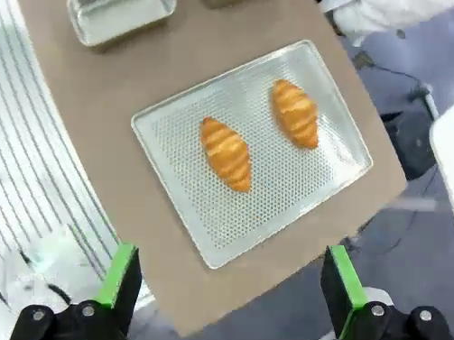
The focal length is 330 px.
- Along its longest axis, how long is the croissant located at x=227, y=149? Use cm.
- About 13.2 cm
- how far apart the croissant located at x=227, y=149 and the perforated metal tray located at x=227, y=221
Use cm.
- About 13.4 cm
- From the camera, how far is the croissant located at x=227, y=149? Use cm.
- About 54.6 cm
